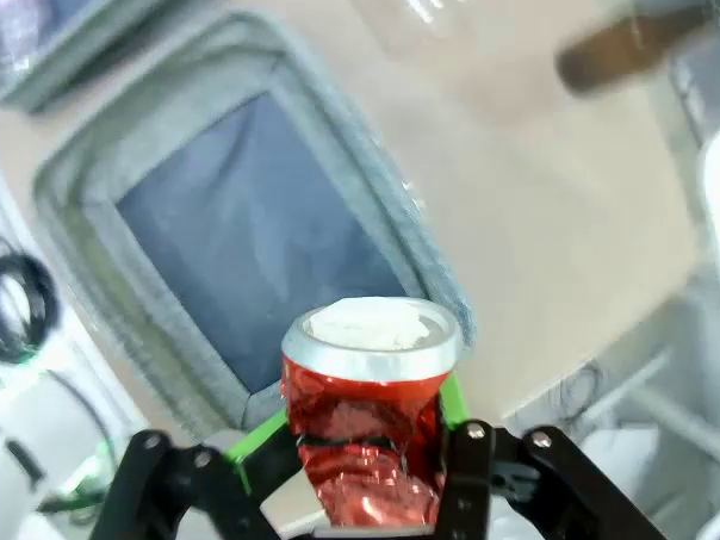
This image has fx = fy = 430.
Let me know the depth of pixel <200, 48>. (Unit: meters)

0.26 m or so.

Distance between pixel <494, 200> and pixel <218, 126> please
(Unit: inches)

Straight line: 9 in.

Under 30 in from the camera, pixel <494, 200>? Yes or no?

yes

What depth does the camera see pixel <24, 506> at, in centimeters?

Somewhere near 30 cm.

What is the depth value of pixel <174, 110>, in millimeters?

About 304 mm from the camera.

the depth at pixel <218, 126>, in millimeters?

It's 317 mm away.

